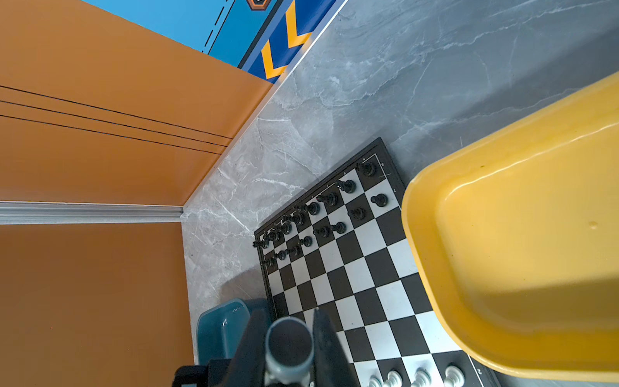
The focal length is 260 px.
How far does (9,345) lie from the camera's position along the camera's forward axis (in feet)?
1.861

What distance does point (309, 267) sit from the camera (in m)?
0.425

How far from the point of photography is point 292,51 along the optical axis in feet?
1.744

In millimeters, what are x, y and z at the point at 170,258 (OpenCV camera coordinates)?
(-461, 200, 840)

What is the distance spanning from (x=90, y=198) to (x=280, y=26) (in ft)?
2.361

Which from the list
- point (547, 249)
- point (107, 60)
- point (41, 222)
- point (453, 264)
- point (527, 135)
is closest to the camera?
point (527, 135)

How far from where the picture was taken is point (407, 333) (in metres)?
0.315

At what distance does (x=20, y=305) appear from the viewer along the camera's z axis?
1.956 feet

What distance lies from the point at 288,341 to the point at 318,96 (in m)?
0.432

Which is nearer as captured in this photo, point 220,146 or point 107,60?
point 107,60

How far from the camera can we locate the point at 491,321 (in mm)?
271

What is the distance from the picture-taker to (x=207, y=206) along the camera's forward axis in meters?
0.751

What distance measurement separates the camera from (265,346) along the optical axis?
77 mm

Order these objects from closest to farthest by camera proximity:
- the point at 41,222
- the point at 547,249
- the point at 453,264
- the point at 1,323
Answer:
the point at 547,249 < the point at 453,264 < the point at 1,323 < the point at 41,222

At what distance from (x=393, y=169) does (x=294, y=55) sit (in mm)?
354

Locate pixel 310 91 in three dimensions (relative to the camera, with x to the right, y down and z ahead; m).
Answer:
(0.000, -0.179, 0.475)

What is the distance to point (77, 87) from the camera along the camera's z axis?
0.439 metres

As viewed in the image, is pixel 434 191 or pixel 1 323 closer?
pixel 434 191

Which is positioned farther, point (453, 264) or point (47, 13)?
point (47, 13)

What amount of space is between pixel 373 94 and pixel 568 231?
25.2 centimetres

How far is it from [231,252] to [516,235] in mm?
550

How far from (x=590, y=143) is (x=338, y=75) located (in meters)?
0.306

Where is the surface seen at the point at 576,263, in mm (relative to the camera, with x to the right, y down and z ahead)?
(219, 53, 238)
